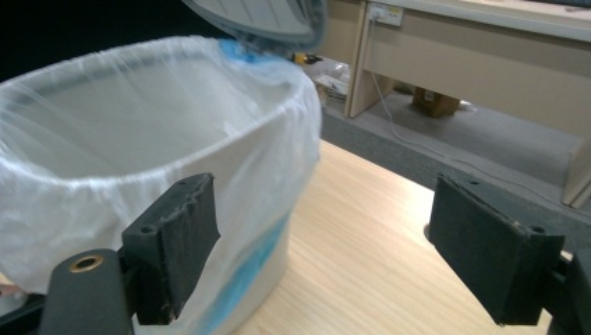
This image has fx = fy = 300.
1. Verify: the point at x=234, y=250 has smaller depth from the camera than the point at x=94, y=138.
yes
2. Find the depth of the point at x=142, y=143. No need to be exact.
31 cm
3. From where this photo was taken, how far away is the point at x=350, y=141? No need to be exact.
167 cm
